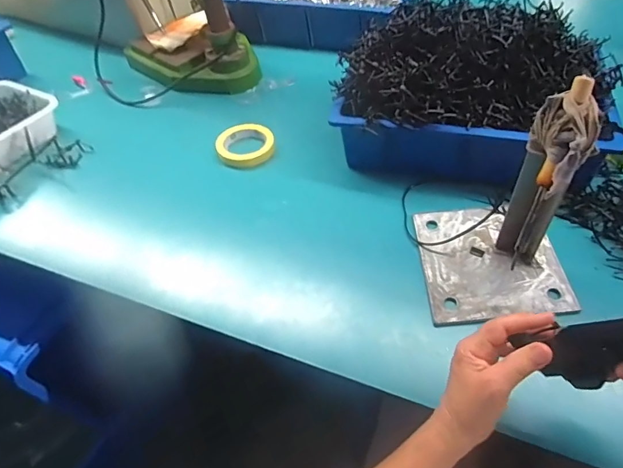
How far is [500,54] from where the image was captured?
24.64 inches

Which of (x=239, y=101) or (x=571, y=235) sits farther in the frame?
(x=239, y=101)

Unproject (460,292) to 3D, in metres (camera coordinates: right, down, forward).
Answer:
(0.208, 0.081, 0.567)

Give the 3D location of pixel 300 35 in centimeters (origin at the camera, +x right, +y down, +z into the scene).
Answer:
(-2.1, -47.5, 101.5)

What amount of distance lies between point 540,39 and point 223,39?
0.613 meters

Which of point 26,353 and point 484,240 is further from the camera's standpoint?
point 26,353

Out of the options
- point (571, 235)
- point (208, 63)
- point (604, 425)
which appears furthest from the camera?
point (208, 63)

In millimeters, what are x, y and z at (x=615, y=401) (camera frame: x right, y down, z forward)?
(324, 178, 413)

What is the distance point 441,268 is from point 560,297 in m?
0.166

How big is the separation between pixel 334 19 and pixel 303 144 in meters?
0.358

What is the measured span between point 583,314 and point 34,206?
2.901ft

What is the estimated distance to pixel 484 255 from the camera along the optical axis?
59.8 centimetres

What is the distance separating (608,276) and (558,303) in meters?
0.104

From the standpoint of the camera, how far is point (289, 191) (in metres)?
0.749

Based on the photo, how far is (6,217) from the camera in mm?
770

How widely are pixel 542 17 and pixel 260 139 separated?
1.753 feet

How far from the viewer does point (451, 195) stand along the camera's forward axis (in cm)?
67.3

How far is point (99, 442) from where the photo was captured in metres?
0.941

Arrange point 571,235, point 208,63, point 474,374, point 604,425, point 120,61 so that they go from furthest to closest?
point 120,61, point 208,63, point 571,235, point 604,425, point 474,374

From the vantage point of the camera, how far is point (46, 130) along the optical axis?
864 mm

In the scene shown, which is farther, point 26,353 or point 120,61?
point 120,61

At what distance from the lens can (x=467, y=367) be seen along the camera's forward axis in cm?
39.0

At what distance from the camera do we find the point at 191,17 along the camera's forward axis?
1019mm
